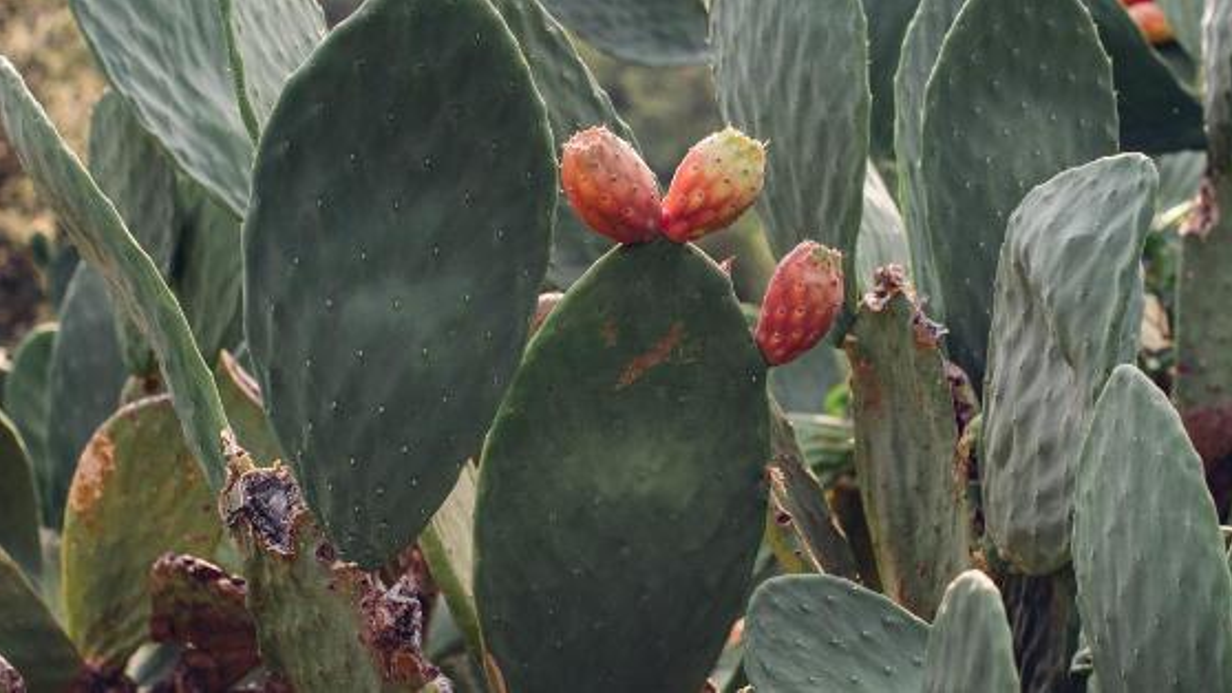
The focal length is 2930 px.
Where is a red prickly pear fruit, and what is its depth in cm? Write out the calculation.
Position in the image: (800, 303)
Opposite edges: (769, 363), (826, 248)
Size in the image = √((826 − 769)² + (363 − 248)²) = 128 px
Physical size ≈ 7.4 cm
Distance from the camera = focal length × physical size ÷ size in the image = 2930 × 7.4 ÷ 128 = 169.4 cm
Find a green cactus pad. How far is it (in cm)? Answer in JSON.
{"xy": [396, 252], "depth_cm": 158.1}
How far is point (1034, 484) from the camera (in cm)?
174.4
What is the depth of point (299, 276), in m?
1.576
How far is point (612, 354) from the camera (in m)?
1.588
